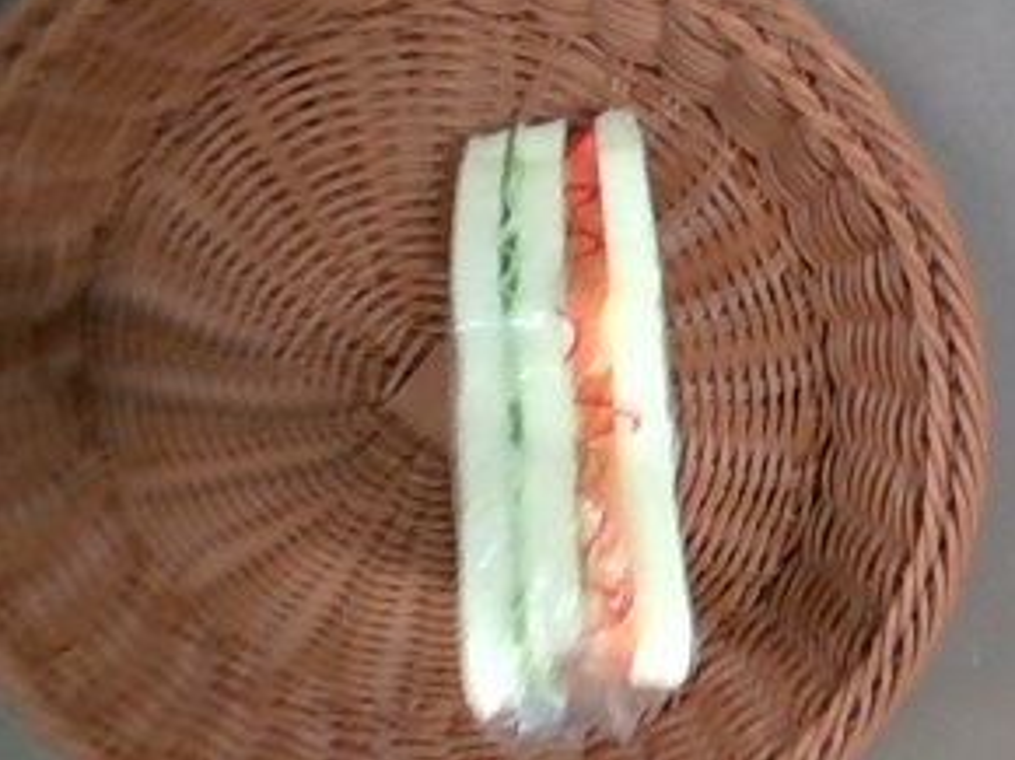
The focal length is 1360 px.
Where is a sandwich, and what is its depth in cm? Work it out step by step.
Pixel: (572, 415)
Opposite edges: (451, 433), (675, 422)
Apparent size = sqrt((675 - 451)^2 + (433 - 422)^2) = 224 px
Actual size: about 5.2 cm
Depth = focal length * actual size / apparent size = 1360 * 5.2 / 224 = 31.6 cm
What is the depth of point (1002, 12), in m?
0.367
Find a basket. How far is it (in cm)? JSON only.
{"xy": [71, 408], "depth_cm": 39.0}
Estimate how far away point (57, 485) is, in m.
0.389
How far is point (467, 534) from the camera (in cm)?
30.6
